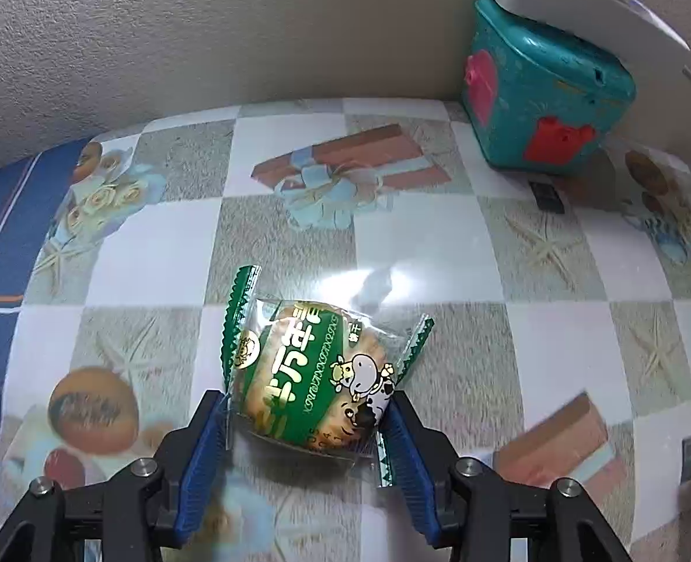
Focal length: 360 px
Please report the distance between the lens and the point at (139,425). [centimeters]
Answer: Somewhere near 11.8 cm.
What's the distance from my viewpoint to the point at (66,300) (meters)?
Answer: 0.143 m or so.
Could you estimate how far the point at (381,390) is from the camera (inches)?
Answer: The point at (381,390) sits about 4.2 in away.
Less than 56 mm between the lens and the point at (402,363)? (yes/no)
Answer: no
